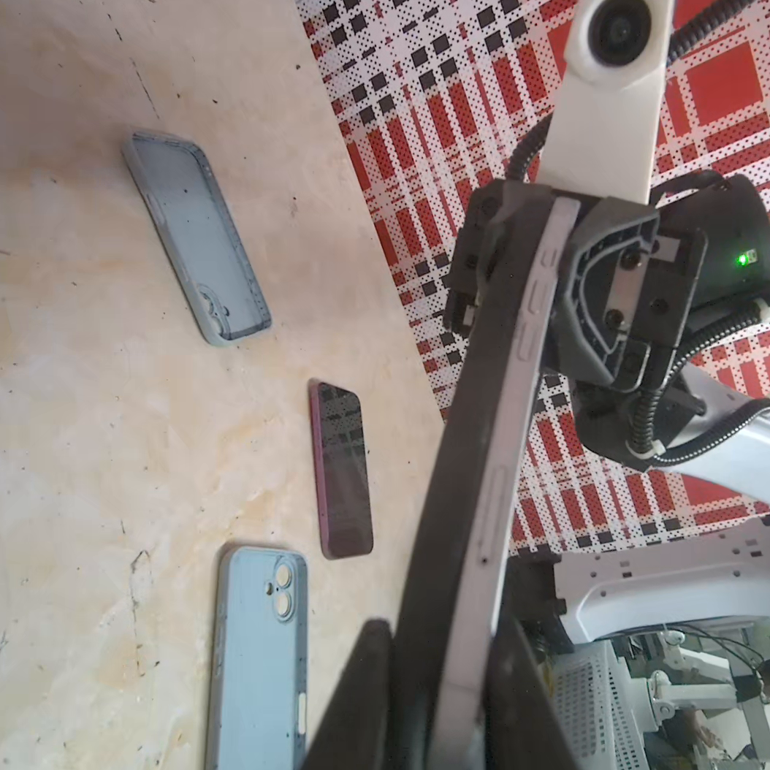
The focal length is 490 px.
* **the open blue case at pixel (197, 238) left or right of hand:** Left.
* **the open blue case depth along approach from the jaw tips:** 31.5 cm.
